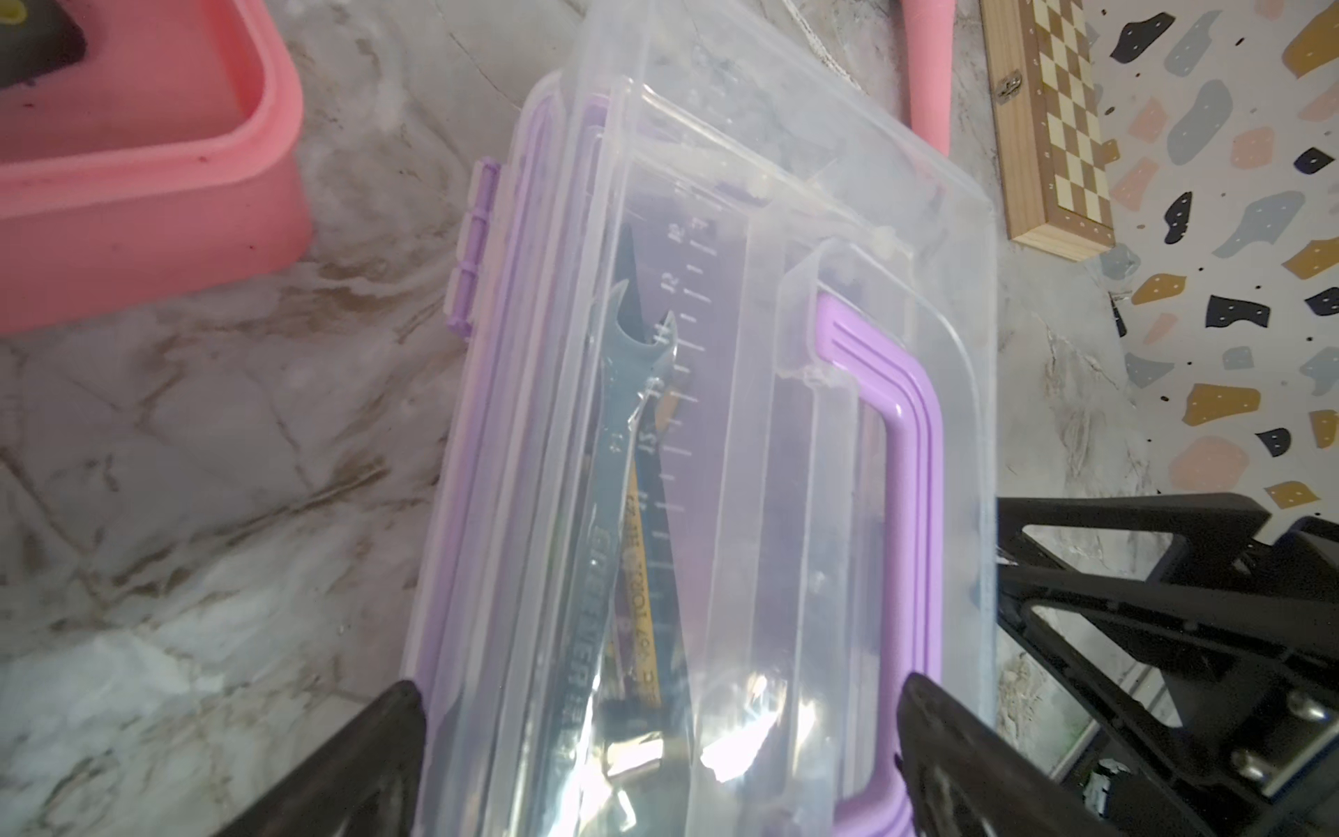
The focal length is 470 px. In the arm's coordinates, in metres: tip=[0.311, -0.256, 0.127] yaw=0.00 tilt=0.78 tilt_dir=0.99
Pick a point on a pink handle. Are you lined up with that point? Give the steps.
Pink handle: at (858, 350)
Where the gripper would land if lowered vertically: (532, 609)
Error right in the image ≈ 0.048 m
Error up in the image ≈ 0.073 m
Image right, in the arm's axes = (cos(yaw), sin(yaw)) = (cos(0.00), sin(0.00)) = (1.000, 0.000)
Image up, in the arm's axes = (-sin(yaw), cos(yaw)) = (0.000, 1.000)
Move = error right × image right + error up × image up = 0.048 × (1.000, 0.000) + 0.073 × (0.000, 1.000) = (0.048, 0.073) m
New position = tip + move = (0.311, -0.256) + (0.048, 0.073) = (0.359, -0.183) m
Length of the move = √(0.048² + 0.073²) = 0.087 m
Lined up (within 0.02 m)? 0.087 ≥ 0.02, so no
